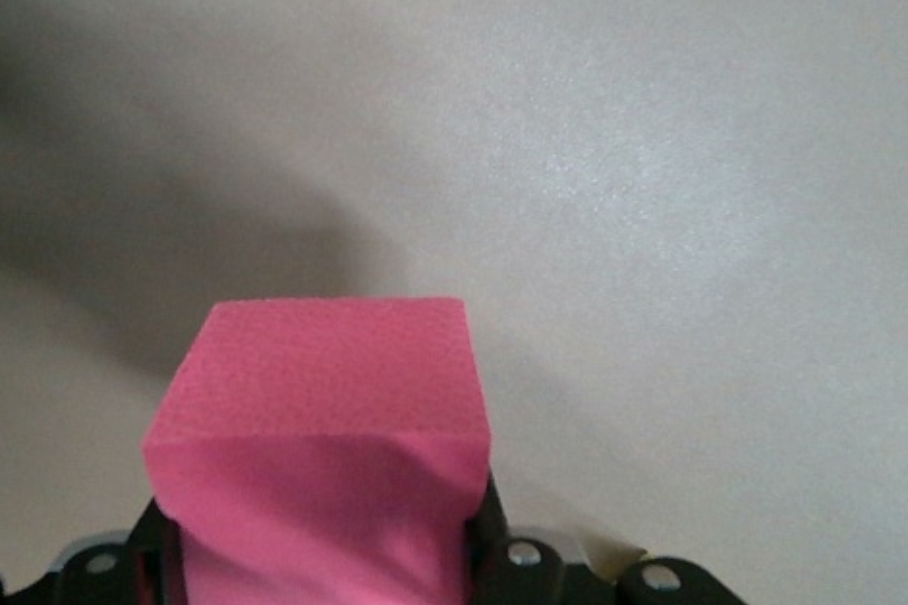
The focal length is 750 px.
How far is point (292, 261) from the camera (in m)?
0.236
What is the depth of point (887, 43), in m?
0.224
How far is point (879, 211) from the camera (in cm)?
23.3
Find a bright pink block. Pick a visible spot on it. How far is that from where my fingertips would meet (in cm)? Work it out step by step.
Where the fingertips would meet: at (332, 484), depth ≈ 16.4 cm
Bright pink block: at (319, 439), depth ≈ 11.9 cm
Ahead = object depth − fingertip depth = 11.9 − 16.4 = -4.5 cm
Right of the fingertips ≈ 0.1 cm
Down from the fingertips ≈ -2.3 cm
Total distance = √(ahead² + right² + down²) = √((-4.5)² + 0.1² + (-2.3)²) = 5.1 cm
